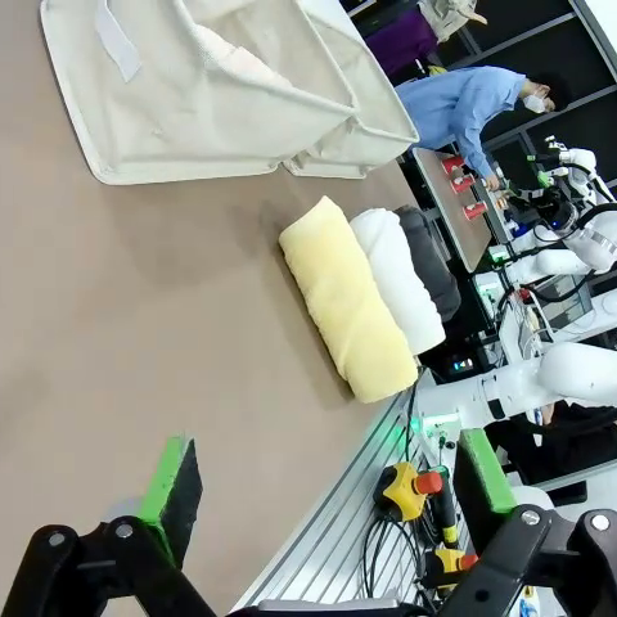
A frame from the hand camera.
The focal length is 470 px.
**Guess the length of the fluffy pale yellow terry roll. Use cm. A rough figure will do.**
Physically, the fluffy pale yellow terry roll is about 21 cm in length.

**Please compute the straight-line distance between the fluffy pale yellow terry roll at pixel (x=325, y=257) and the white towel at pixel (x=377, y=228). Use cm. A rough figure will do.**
The 3D distance between the fluffy pale yellow terry roll at pixel (x=325, y=257) and the white towel at pixel (x=377, y=228) comes to 17 cm.

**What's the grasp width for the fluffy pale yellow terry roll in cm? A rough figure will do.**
The span of the fluffy pale yellow terry roll from edge to edge is 8 cm.

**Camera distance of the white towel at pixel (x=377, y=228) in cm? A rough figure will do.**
The estimated depth of the white towel at pixel (x=377, y=228) from the camera is 62 cm.

